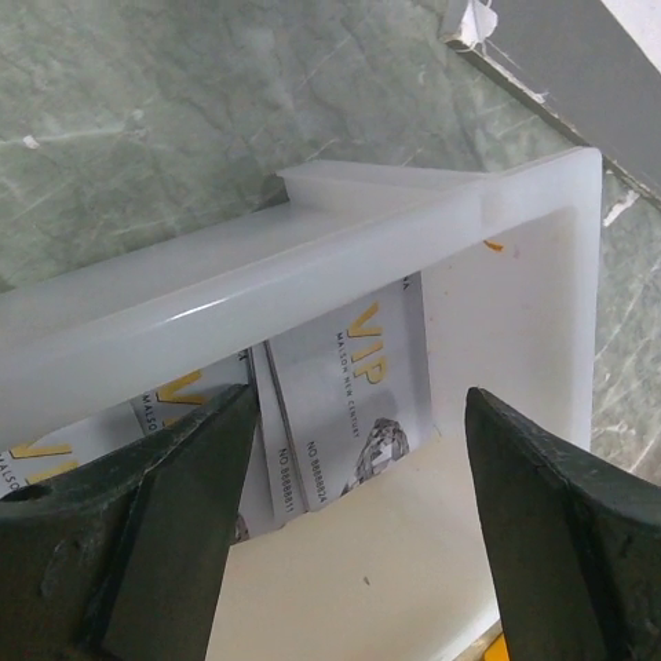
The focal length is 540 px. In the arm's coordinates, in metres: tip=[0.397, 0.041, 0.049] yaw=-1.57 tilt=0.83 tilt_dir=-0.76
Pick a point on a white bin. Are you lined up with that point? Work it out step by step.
White bin: pixel (380, 574)
Where the gripper would land if it went straight down: (307, 368)
Gap right in the image ≈ 0.005 m
Gap up in the image ≈ -0.062 m
Image right, in the arm's axes = (cos(yaw), sin(yaw)) = (cos(-1.57), sin(-1.57)) = (0.001, -1.000)
Image up, in the arm's axes = (-sin(yaw), cos(yaw)) = (1.000, 0.001)
Move = gap right · image right + gap up · image up = 0.005 · (0.001, -1.000) + (-0.062) · (1.000, 0.001) = (-0.062, -0.005) m
New position = tip + move = (0.397, 0.041) + (-0.062, -0.005) = (0.335, 0.036) m
Length of the move = √((-0.062)² + (-0.005)²) = 0.062 m
Lined up (within 0.02 m)? 0.062 ≥ 0.02, so no
